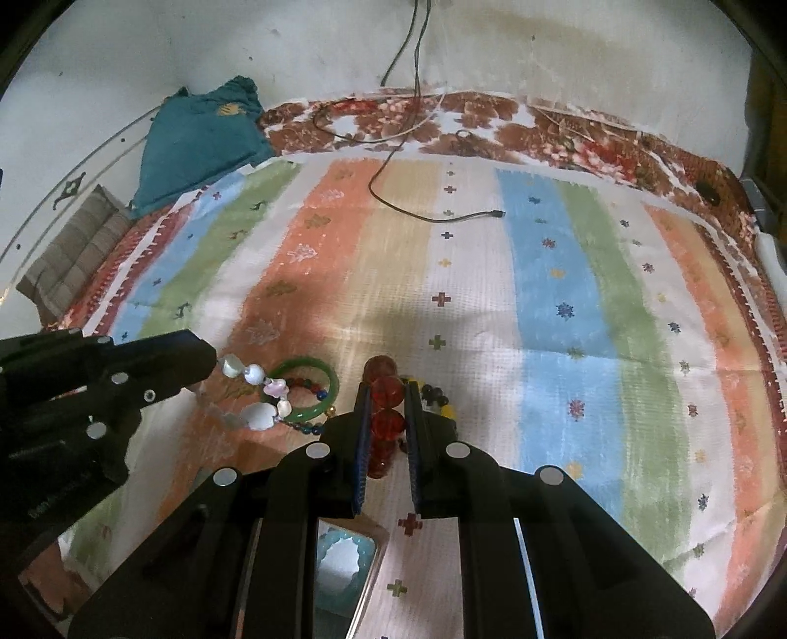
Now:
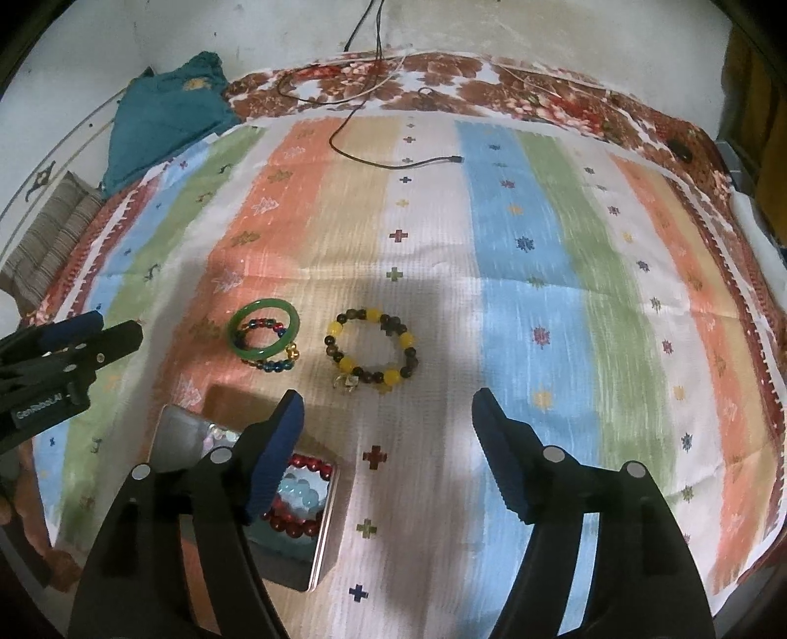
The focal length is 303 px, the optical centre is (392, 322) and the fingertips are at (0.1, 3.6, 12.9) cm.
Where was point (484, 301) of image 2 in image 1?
[525, 374]
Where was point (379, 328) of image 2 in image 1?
[421, 397]
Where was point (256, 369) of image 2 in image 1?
[293, 429]
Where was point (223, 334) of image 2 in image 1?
[257, 390]
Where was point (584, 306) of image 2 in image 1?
[618, 376]
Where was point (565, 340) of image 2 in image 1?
[598, 413]
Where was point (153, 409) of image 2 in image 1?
[181, 458]
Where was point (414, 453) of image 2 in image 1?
[448, 523]
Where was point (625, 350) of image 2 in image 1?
[653, 419]
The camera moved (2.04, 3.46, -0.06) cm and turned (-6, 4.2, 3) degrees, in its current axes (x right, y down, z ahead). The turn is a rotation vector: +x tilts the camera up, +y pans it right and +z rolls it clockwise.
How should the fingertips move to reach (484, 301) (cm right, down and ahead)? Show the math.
Match in image 1: (525, 374)
Lens distortion: too large to triangulate
Depth by eye ≈ 27.6 cm
Right of the camera ≈ 8.7 cm
Down from the camera ≈ -2.0 cm
From the fingertips = (right, down, depth) - fingertips = (8.7, -2.0, 27.6) - (0.1, 3.6, 12.9) = (8.6, -5.6, 14.7) cm
Would the fingertips close on that exact spot? no
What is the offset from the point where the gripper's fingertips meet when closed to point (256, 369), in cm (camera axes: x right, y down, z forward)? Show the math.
Match in image 1: (293, 429)
Lens distortion: too large to triangulate
Depth by eye ≈ 25.7 cm
Right of the camera ≈ -12.6 cm
Down from the camera ≈ 4.4 cm
From the fingertips = (right, down, depth) - fingertips = (-12.6, 4.4, 25.7) - (0.1, 3.6, 12.9) = (-12.7, 0.8, 12.8) cm
Would the fingertips close on that exact spot? no
